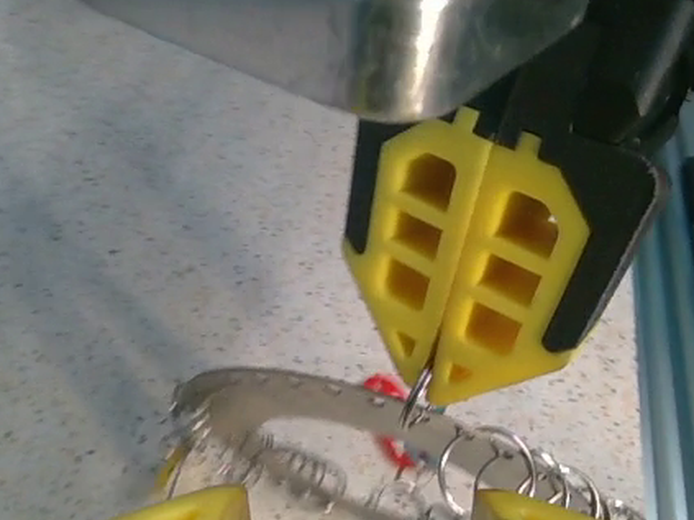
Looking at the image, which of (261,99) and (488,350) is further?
(261,99)

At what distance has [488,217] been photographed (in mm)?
110

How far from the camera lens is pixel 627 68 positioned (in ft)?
0.290

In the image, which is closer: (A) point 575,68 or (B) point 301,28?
(B) point 301,28

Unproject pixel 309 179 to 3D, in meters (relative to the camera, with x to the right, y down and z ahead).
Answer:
(-0.023, -0.050, 0.402)

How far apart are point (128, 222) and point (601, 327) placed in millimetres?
270

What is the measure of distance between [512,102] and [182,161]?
32.3cm

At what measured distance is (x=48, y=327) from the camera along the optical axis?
301mm

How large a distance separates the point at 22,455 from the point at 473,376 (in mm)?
214

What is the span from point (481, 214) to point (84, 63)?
16.20 inches

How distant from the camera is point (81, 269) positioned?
1.073 feet

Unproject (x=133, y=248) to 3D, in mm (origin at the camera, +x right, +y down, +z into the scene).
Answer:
(-114, -6, 342)

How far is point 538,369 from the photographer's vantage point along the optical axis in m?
0.117

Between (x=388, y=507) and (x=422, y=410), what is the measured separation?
0.469 ft

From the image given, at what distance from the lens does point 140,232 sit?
1.150ft

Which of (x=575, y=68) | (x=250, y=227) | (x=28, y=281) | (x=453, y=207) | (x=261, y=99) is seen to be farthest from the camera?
(x=261, y=99)

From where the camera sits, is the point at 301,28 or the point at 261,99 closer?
the point at 301,28

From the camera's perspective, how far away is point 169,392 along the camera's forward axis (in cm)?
28.9

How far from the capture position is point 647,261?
0.405 metres

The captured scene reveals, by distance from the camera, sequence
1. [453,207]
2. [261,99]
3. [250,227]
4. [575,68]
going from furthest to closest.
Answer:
1. [261,99]
2. [250,227]
3. [453,207]
4. [575,68]

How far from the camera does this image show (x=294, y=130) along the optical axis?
43.3cm

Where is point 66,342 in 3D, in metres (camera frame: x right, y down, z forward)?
(-0.132, 0.039, 0.298)

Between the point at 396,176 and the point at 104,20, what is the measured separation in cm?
44.4
